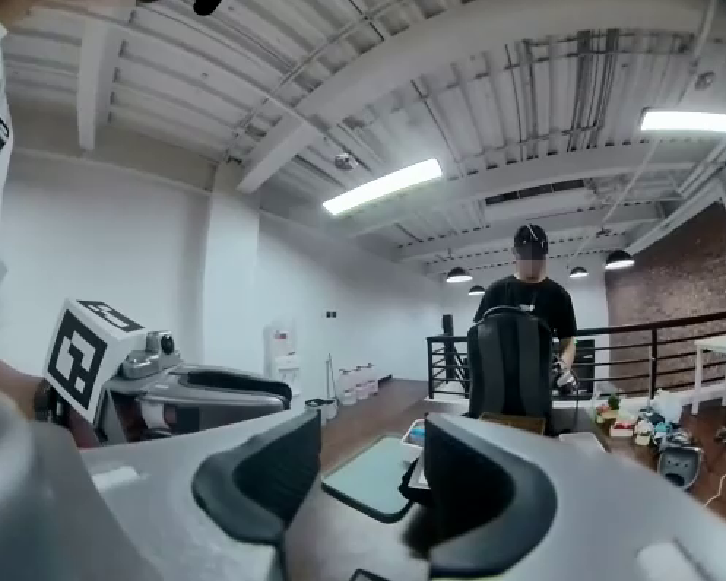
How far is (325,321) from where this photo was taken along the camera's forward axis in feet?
10.543

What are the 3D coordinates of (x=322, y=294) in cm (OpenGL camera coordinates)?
(-60.8, -5.1, -324.6)

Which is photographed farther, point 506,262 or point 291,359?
point 506,262

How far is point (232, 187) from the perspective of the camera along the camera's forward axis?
6.798ft

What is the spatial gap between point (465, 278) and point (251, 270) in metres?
3.502

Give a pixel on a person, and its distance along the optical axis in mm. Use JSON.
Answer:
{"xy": [529, 294], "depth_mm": 892}

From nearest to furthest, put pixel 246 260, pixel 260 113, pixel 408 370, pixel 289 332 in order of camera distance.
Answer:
pixel 260 113 < pixel 246 260 < pixel 289 332 < pixel 408 370

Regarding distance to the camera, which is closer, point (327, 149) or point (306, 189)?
point (327, 149)

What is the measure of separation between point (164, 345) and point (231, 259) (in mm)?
2192

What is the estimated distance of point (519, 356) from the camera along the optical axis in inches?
22.91

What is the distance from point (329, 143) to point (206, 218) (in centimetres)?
146.5

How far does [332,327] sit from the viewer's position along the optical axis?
3.306 m

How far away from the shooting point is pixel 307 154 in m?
2.187

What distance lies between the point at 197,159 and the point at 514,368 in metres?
3.068

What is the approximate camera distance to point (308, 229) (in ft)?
10.445

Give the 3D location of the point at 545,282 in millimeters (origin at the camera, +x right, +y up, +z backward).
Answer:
(868, 50, -869)

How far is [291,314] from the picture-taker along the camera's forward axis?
2794mm

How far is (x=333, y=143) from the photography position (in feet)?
5.183
